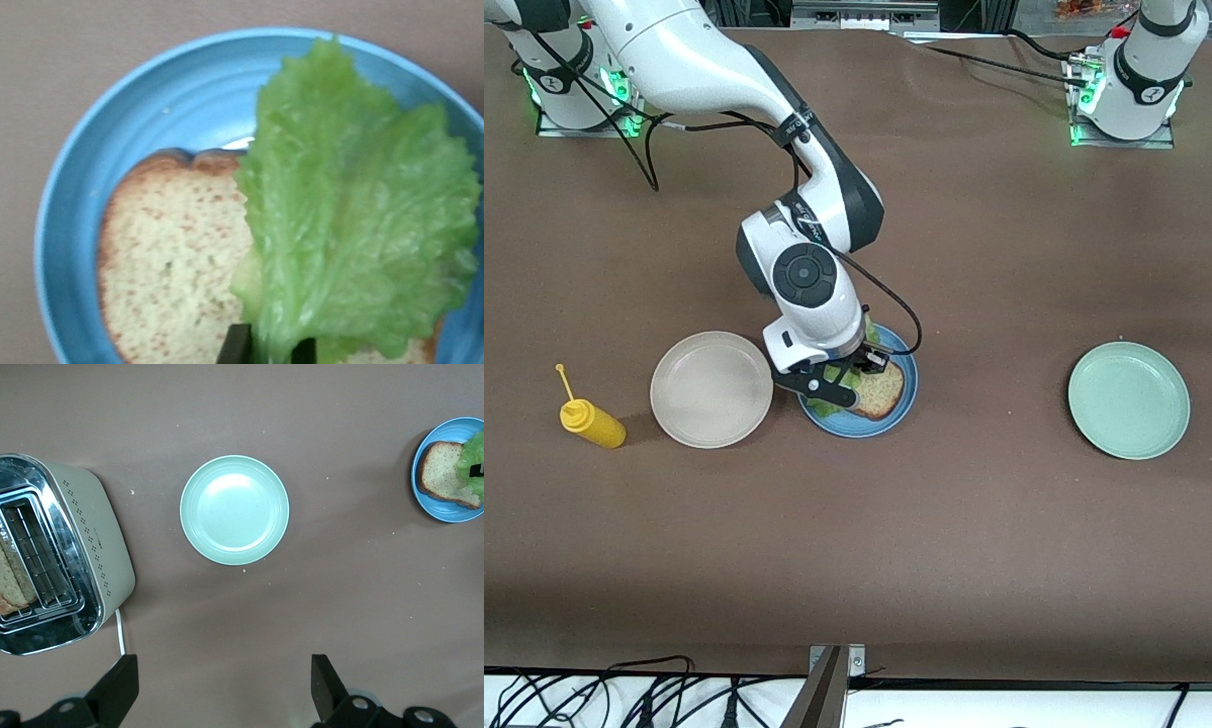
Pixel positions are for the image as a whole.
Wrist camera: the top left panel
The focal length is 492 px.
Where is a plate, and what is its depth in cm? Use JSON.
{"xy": [75, 215], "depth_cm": 20.3}
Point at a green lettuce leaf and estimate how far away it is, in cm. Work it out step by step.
Location: (353, 215)
Opposite edges: (246, 257), (475, 265)
Apparent size = √((475 - 246)² + (265 - 257)²) = 229 px
Real size ≈ 7.2 cm
Distance from the camera = focal length · real size / apparent size = 492 · 7.2 / 229 = 15.5 cm
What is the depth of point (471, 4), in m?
0.183
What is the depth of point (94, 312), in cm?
20.9
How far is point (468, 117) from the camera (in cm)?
17.3
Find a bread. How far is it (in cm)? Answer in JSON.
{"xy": [170, 266], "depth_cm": 18.5}
